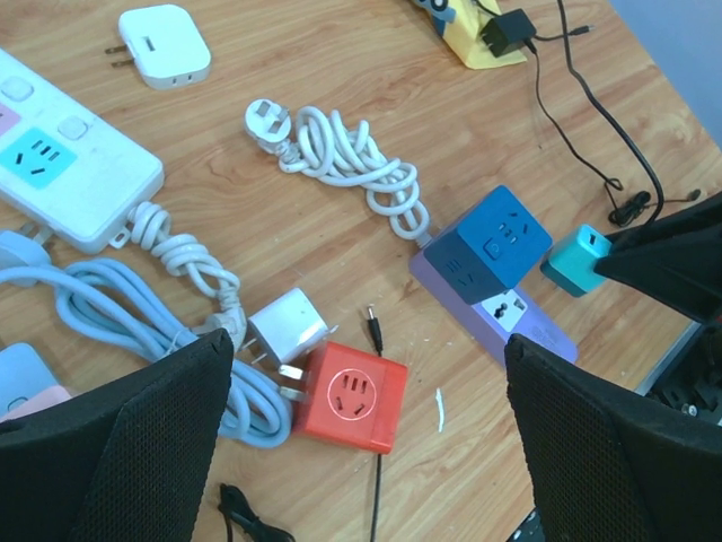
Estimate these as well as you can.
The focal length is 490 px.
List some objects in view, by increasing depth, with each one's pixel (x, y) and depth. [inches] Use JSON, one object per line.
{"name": "red power adapter", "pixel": [353, 398], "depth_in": 12.1}
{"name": "white plug adapter", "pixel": [288, 328], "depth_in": 13.4}
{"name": "white plug adapter", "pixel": [165, 43], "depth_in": 15.1}
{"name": "yellow object", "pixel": [461, 35], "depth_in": 19.1}
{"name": "black power adapter", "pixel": [503, 34], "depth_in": 20.2}

